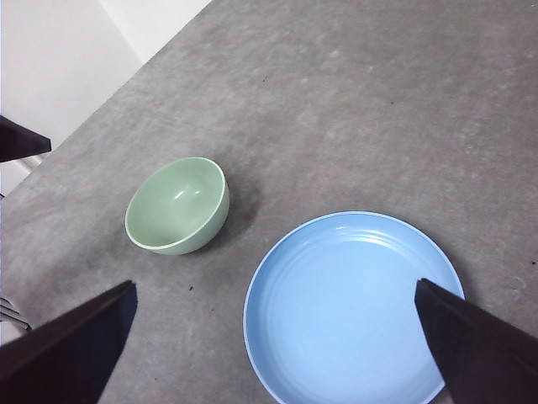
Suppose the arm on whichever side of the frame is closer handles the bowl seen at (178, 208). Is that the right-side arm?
No.
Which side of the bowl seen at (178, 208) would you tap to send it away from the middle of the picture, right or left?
Right.
